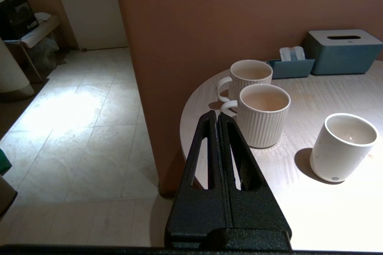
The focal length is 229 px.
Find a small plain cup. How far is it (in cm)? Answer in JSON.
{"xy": [344, 147], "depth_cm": 33.2}
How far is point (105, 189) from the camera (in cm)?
119.4
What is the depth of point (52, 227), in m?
1.07
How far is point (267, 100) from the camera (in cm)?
47.1
